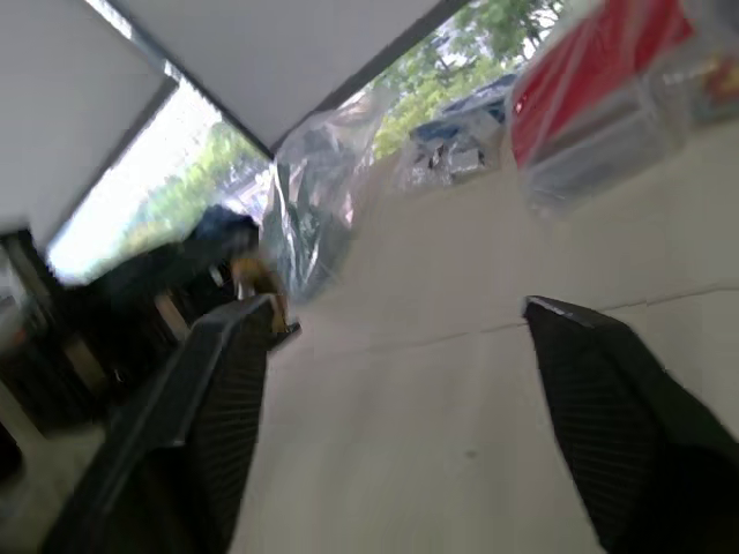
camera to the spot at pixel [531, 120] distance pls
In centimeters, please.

37cm

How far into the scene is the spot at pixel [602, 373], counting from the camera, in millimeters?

71mm

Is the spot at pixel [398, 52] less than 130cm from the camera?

yes

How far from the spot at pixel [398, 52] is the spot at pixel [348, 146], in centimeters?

25cm

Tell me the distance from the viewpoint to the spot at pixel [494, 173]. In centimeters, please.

44cm

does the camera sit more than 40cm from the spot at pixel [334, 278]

yes

